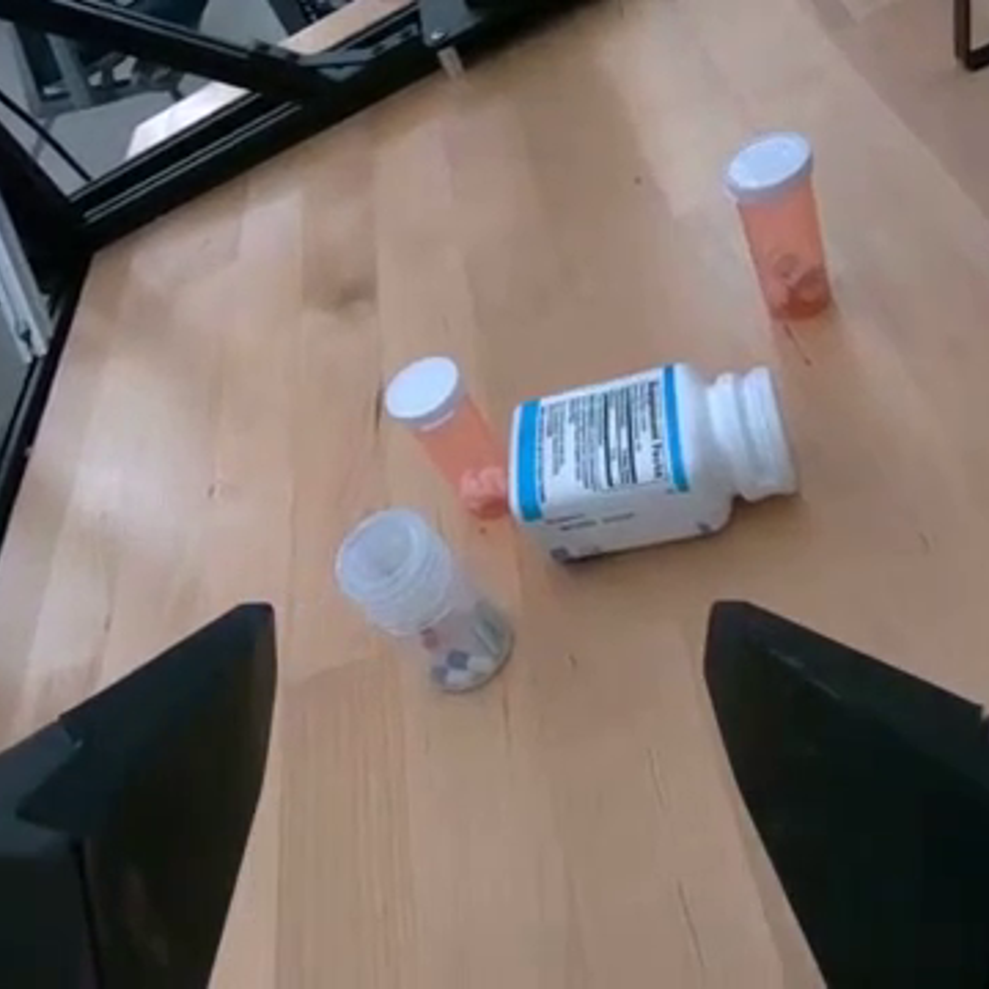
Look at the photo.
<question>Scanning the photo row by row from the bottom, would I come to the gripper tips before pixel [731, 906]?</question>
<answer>No.</answer>
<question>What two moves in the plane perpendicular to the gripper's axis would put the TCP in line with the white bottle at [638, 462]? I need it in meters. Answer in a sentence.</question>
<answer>The sideways and vertical offset from the gripper's axis to the white bottle at [638, 462] is 0.052 meters to the right and 0.028 meters down.</answer>
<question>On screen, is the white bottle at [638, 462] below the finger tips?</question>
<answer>No.</answer>
